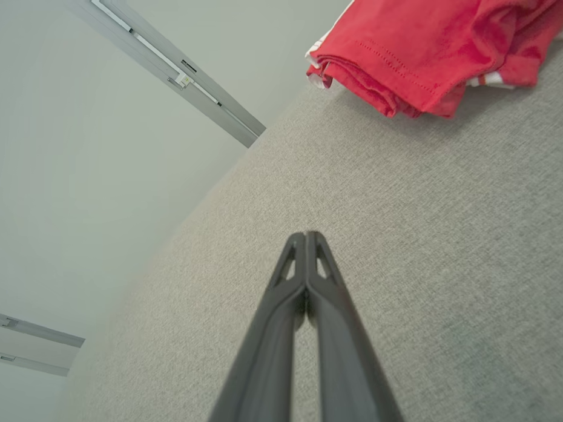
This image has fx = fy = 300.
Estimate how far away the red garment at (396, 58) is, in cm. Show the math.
Actual size ≈ 14.5 cm
Edge pixels: (315, 58), (544, 58)
Apparent size = 544 - 315 = 229 px
Distance from the camera = focal length · actual size / apparent size = 300 · 14.5 / 229 = 19.0 cm
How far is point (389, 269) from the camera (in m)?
0.17
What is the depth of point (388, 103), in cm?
19.3
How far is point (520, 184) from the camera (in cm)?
14.6
